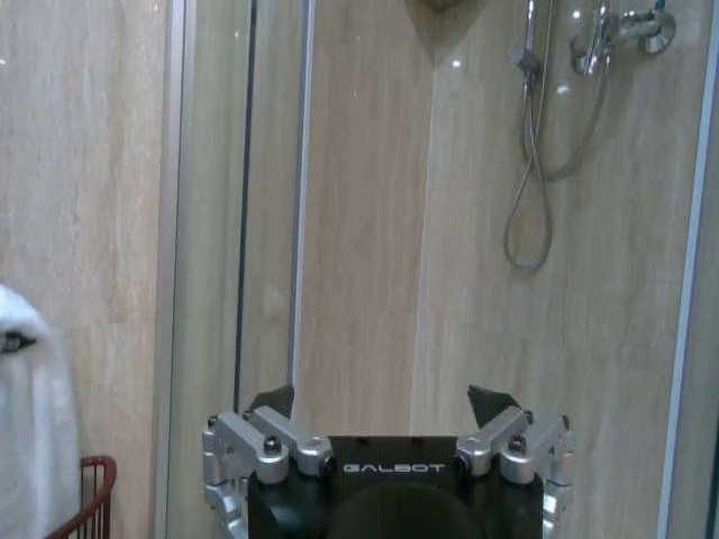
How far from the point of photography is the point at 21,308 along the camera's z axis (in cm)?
64.3

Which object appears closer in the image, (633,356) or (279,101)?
(279,101)

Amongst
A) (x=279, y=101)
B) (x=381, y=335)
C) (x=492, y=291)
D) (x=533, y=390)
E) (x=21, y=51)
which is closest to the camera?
(x=279, y=101)

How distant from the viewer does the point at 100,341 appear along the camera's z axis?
735mm

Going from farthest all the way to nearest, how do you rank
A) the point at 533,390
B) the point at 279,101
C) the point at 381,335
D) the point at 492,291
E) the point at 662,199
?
1. the point at 381,335
2. the point at 492,291
3. the point at 533,390
4. the point at 662,199
5. the point at 279,101

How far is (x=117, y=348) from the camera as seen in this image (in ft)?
2.473

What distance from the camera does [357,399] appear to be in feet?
3.939

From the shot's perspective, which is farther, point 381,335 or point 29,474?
point 381,335

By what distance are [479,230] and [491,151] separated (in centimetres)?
18.8

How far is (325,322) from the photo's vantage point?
1098 mm

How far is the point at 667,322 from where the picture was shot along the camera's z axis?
0.803 metres

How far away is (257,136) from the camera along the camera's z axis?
1.668ft

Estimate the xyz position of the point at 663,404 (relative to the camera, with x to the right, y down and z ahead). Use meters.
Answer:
(0.660, 0.219, 0.807)

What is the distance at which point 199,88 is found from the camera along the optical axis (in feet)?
2.637

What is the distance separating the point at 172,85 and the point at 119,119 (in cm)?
11.6

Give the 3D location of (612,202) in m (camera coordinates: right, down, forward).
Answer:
(0.606, -0.129, 0.893)

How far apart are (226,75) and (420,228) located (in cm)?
74.6

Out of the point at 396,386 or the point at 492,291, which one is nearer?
the point at 492,291

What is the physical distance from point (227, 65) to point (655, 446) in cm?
116.3

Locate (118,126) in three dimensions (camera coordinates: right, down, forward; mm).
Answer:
(-493, -221, 732)

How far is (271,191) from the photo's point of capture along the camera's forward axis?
496mm

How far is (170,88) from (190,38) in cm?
9.1

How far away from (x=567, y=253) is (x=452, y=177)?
1.379ft
